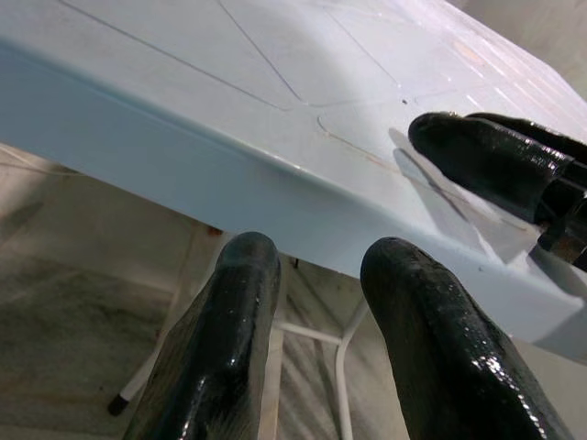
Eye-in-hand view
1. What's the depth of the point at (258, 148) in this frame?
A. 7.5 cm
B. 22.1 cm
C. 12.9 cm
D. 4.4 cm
C
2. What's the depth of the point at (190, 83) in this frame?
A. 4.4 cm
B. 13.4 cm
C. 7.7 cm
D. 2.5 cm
B
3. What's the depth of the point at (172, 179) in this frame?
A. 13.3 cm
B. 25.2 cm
A
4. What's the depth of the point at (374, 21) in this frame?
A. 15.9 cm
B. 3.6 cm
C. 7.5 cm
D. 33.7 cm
D
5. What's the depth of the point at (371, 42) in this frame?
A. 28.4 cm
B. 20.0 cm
A
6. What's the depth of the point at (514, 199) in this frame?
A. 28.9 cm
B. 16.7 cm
B
